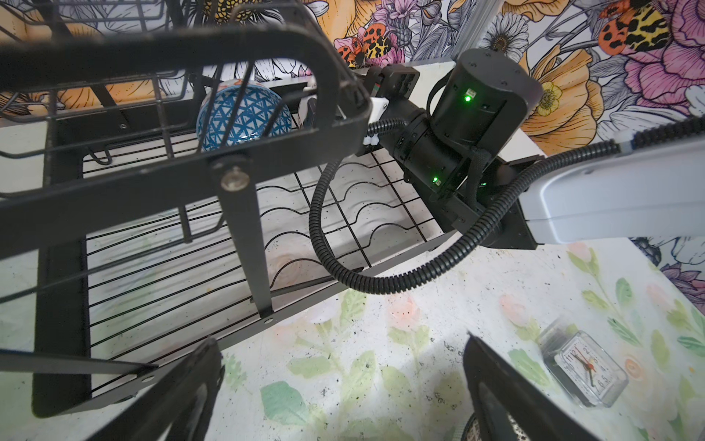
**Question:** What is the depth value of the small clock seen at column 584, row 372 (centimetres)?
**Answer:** 28.8

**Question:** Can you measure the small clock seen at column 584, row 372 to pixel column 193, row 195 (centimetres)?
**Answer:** 42.8

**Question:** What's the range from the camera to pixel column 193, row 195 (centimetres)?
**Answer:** 7.6

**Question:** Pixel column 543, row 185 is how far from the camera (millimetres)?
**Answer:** 196

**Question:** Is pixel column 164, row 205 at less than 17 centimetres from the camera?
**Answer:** Yes.

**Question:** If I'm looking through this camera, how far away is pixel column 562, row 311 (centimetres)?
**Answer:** 34.7

